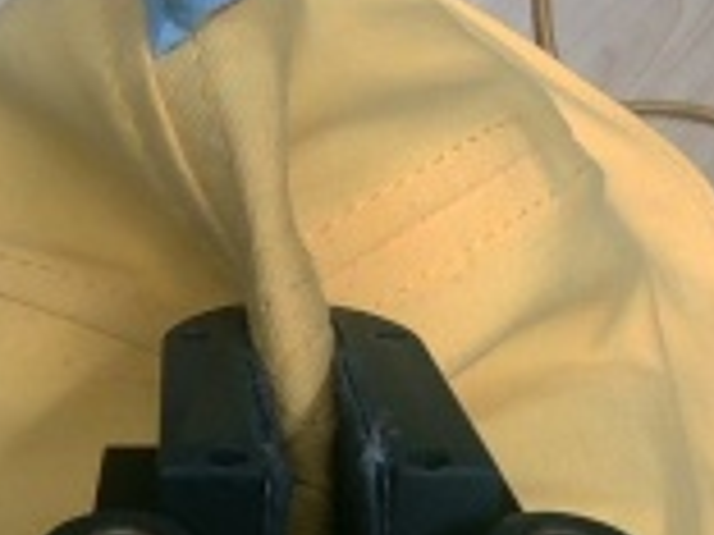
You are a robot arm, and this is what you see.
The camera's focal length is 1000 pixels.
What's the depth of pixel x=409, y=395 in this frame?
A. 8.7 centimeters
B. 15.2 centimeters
A.
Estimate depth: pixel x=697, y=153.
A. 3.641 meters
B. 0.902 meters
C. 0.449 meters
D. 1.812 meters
C.
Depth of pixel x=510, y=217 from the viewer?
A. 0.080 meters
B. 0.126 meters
B.
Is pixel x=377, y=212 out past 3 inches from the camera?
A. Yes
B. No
A.
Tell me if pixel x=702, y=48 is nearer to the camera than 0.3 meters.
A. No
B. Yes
A.
